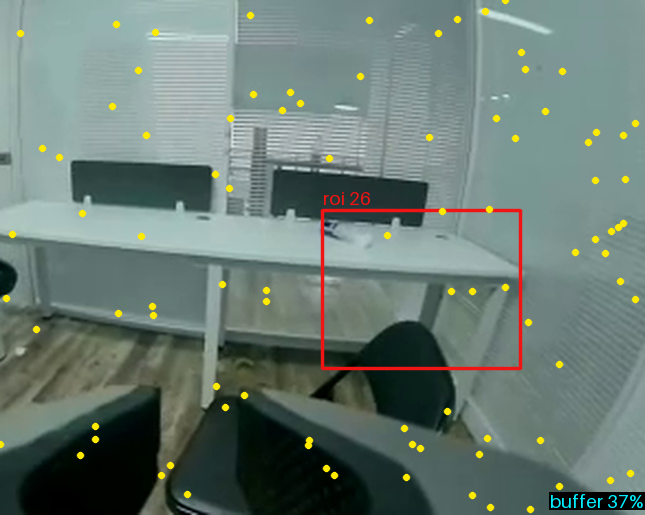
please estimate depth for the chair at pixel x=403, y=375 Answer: 0.67 m
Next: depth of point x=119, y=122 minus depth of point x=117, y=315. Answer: -0.33 m
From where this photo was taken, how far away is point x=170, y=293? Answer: 1.74 m
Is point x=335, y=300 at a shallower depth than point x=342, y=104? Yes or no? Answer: No
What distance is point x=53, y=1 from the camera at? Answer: 1.08 m
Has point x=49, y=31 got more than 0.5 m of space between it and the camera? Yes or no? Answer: Yes
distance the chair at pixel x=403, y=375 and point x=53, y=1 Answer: 2.27 m
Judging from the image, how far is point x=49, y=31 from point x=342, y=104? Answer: 1.65 m
